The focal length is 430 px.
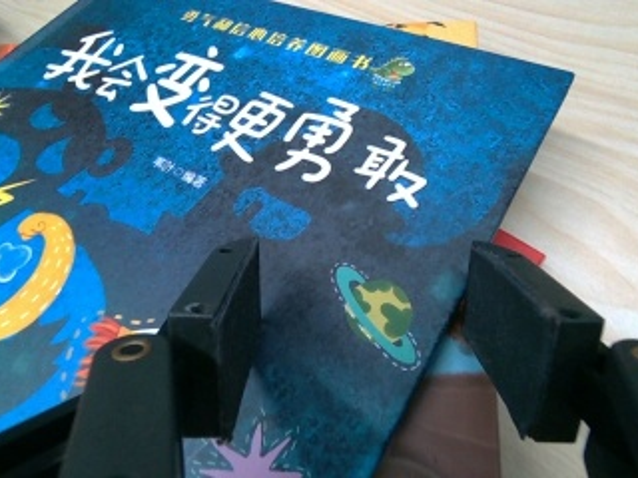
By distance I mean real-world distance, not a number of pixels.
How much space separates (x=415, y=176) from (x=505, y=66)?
6.0 cm

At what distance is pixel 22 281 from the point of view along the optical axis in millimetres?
112

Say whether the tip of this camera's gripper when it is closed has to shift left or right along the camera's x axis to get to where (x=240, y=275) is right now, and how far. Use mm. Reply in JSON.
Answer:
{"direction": "left", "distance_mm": 24}

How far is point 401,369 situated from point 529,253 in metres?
0.06

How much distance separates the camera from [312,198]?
11.5 cm

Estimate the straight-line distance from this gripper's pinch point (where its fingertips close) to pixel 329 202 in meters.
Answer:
0.02

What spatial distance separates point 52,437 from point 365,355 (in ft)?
0.18

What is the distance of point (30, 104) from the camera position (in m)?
0.17

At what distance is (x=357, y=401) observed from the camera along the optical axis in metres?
0.08

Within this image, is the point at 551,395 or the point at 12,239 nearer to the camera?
the point at 551,395

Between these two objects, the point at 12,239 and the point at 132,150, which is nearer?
the point at 12,239

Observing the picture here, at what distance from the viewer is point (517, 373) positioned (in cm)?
7.3

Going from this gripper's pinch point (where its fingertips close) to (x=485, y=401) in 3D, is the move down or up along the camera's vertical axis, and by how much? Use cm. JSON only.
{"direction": "down", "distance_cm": 3.1}

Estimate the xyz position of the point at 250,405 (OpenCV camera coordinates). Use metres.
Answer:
(-0.014, 0.033, 0.085)

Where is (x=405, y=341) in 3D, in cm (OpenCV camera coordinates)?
(1.8, 2.1, 8.8)

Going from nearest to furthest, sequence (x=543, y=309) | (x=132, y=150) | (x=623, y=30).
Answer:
(x=543, y=309) < (x=132, y=150) < (x=623, y=30)

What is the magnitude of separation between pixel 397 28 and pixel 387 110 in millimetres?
59

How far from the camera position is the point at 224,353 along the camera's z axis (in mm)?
69

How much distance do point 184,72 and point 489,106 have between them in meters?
0.11

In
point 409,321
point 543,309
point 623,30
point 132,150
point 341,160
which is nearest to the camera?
point 543,309

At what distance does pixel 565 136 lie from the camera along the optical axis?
16.7 cm

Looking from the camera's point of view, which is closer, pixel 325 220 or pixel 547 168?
pixel 325 220

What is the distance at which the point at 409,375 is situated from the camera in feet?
0.29

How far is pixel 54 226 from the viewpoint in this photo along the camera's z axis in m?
0.12

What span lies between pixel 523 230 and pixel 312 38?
4.22 inches

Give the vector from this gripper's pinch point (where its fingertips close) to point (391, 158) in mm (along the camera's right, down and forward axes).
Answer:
(11, -29, 8)

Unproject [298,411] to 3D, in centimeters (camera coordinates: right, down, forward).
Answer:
(-0.4, 3.3, 8.4)
